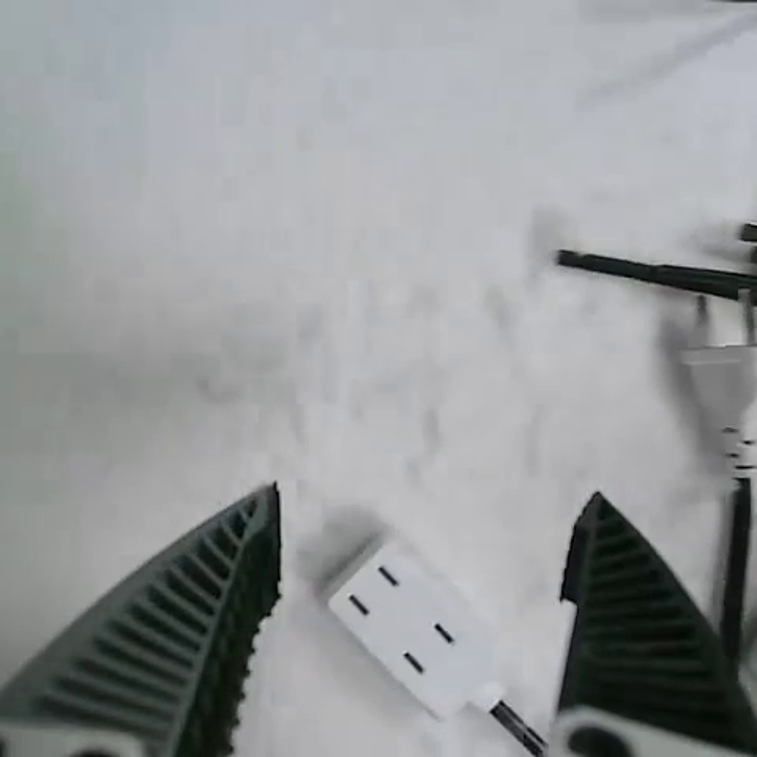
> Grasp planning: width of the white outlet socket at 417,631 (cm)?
3.1 cm
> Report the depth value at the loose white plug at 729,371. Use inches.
8.5 in
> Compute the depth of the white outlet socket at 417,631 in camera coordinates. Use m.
0.215 m
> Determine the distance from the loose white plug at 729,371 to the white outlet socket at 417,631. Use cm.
12.3 cm
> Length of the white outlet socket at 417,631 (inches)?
2.3 in
